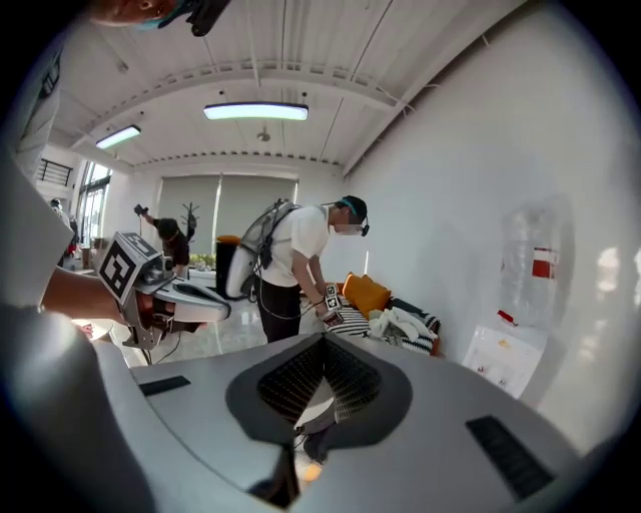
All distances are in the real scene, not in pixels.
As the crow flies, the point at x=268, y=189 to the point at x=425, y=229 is 2.93 m.
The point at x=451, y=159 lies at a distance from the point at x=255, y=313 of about 2.91 m.
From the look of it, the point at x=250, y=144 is 2.24 m from the camera.
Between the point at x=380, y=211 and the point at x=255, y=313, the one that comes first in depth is the point at x=380, y=211.
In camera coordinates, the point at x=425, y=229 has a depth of 1.13 m.
